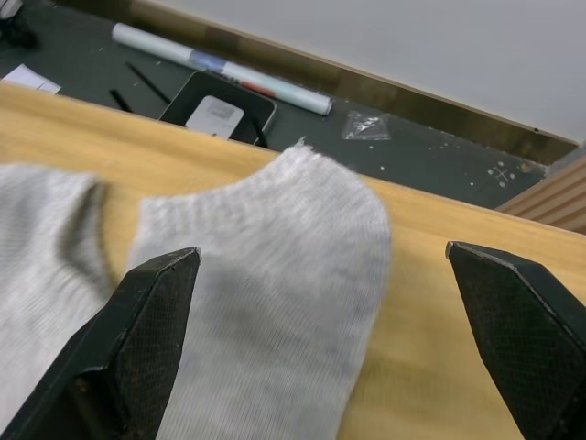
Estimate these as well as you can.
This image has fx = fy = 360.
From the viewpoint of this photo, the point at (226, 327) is 0.114 m away.
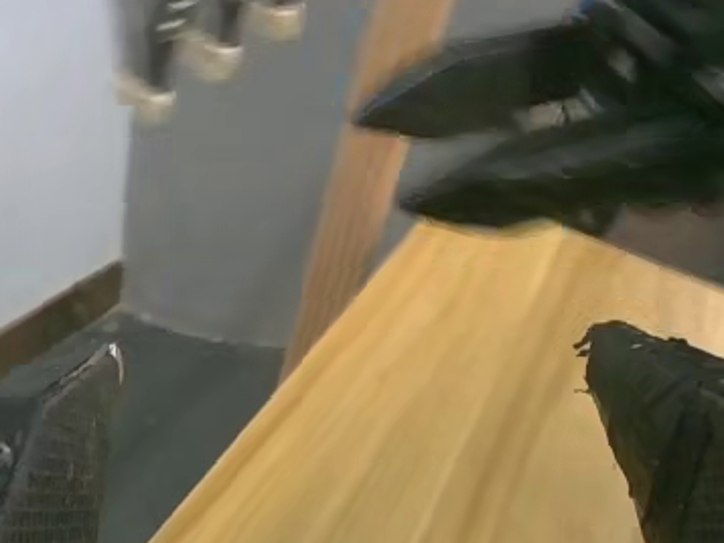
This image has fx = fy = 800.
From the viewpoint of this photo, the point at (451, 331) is 0.463 m away.
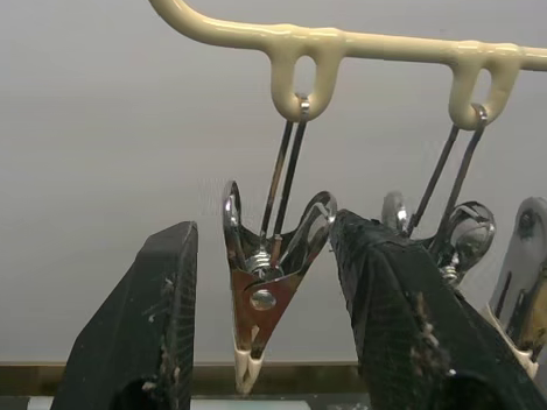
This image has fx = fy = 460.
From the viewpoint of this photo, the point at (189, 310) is 0.077 m away.
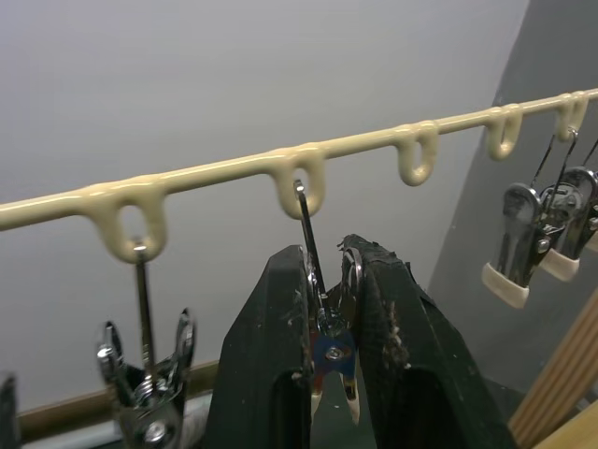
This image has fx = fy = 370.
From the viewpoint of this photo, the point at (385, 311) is 0.069 m away.
